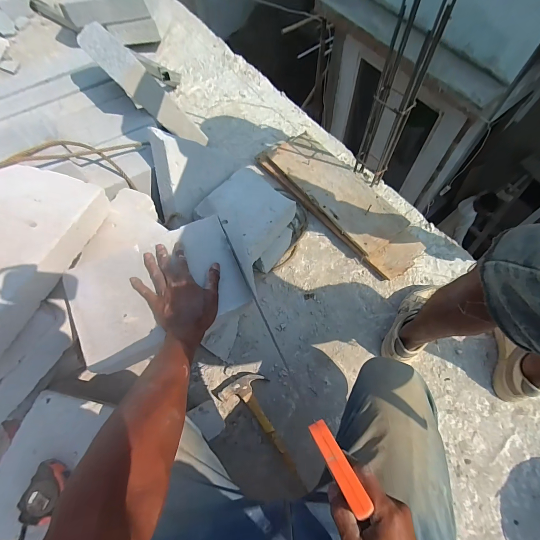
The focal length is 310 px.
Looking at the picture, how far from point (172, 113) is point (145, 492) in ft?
2.984

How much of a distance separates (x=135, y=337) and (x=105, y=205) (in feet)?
1.066

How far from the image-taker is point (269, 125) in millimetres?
1138

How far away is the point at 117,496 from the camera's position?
25.8 cm

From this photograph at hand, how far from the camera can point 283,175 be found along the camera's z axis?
98.9 centimetres

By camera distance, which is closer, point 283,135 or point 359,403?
point 359,403

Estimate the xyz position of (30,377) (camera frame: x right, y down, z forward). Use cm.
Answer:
(-45.8, 20.7, 62.1)

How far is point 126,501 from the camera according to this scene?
0.846 feet

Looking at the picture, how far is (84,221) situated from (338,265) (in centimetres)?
63.0

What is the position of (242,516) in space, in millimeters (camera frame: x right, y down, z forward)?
(-38, 365, 447)

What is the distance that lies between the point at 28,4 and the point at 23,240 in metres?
1.404

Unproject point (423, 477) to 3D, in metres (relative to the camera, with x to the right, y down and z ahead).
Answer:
(0.227, 0.305, 0.424)

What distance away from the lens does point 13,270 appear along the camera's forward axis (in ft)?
1.667

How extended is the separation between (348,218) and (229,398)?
1.952ft

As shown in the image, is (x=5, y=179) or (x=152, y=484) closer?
(x=152, y=484)

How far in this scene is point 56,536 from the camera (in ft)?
0.761

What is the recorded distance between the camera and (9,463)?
1.931 ft

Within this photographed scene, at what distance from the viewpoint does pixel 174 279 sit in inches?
21.71

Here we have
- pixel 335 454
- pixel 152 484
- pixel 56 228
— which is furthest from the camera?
pixel 56 228

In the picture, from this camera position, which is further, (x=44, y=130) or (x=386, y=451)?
(x=44, y=130)

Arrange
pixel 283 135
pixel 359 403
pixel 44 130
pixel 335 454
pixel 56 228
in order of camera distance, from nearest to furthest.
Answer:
pixel 335 454 < pixel 359 403 < pixel 56 228 < pixel 44 130 < pixel 283 135

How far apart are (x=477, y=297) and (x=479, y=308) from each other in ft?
0.049

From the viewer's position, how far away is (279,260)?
89.7cm
